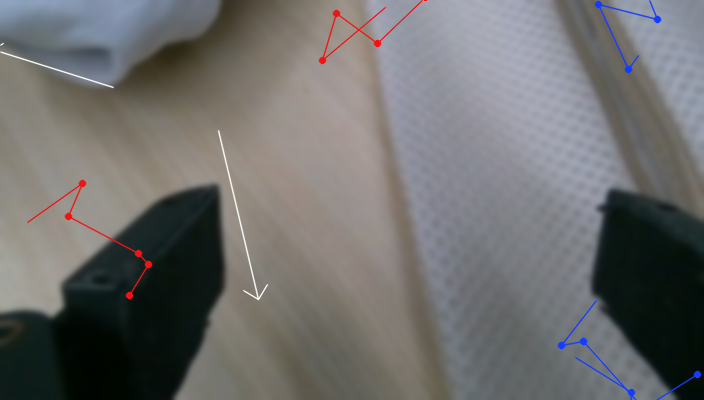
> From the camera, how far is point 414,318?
About 4.9 inches from the camera.
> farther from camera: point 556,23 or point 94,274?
Point 556,23 is deeper.
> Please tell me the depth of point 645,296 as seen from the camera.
Roughly 3.1 inches from the viewpoint.
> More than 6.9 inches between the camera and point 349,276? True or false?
False.
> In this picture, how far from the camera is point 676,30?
It's 5.2 inches away.
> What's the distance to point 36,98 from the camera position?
I'd say 5.8 inches.
